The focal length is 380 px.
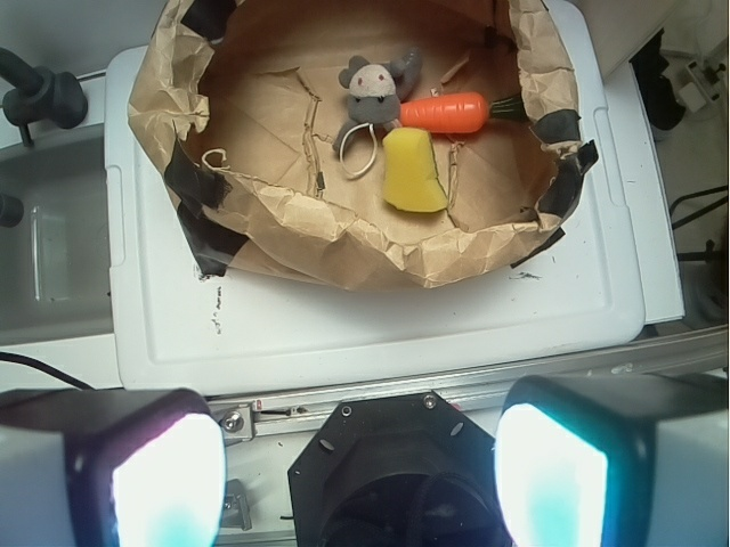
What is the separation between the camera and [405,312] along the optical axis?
28.5 centimetres

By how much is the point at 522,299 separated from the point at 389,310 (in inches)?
4.05

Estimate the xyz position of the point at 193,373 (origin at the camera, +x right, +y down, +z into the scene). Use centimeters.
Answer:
(-11.8, 7.2, 28.5)

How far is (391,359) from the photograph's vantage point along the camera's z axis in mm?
283

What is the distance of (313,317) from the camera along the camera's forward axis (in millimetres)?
286

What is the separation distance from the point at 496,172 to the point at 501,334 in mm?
126

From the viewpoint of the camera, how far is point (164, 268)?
0.292 meters

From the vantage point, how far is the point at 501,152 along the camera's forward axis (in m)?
0.291

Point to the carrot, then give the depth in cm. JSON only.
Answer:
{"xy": [447, 112], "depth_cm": 27.4}

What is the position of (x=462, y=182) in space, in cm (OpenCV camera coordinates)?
(9.0, -7.5, 29.1)

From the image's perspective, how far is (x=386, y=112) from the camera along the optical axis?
268 millimetres

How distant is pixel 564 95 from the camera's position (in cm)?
19.6

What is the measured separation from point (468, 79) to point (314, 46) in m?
0.126

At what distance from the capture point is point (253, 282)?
0.290 m

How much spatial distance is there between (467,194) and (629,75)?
18.8 cm
